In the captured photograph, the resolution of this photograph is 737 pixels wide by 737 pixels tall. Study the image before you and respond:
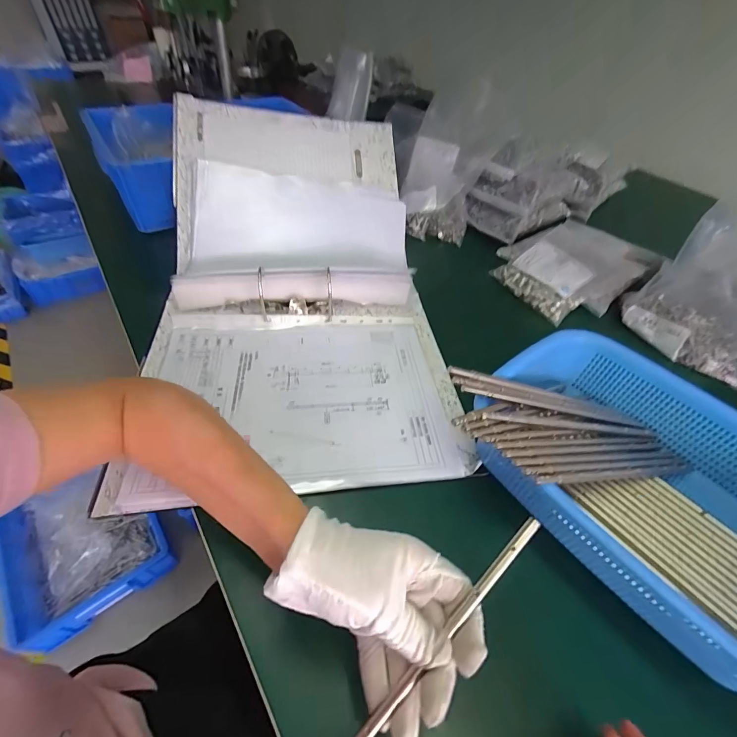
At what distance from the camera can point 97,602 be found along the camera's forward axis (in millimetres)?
753

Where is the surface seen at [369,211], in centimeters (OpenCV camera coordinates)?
(0.2, -22.2, 51.4)

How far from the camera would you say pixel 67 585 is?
2.589ft

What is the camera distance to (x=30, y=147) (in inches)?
46.28

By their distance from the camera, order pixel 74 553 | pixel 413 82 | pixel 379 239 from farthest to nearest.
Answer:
pixel 413 82
pixel 74 553
pixel 379 239

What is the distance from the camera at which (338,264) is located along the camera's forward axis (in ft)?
1.505

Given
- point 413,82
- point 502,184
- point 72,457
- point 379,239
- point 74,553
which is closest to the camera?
point 72,457

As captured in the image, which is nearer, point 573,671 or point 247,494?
point 247,494

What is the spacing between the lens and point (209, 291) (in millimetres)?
447

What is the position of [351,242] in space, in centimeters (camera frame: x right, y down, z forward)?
(-2.5, -18.9, 54.7)

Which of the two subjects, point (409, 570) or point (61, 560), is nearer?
point (409, 570)

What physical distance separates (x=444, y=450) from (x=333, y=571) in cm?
18.6

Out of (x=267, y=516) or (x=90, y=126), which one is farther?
(x=90, y=126)

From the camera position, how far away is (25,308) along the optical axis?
1.188 meters

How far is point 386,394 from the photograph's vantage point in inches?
15.72

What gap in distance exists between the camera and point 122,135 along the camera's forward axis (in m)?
0.581

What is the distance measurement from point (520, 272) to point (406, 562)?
47.4cm

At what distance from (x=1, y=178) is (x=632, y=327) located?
203.5 cm

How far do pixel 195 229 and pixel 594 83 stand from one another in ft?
5.071

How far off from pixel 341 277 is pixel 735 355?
49.9 cm

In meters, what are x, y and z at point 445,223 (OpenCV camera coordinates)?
(0.138, -0.260, 0.652)

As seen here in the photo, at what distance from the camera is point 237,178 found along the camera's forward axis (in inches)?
19.88

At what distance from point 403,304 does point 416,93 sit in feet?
3.421
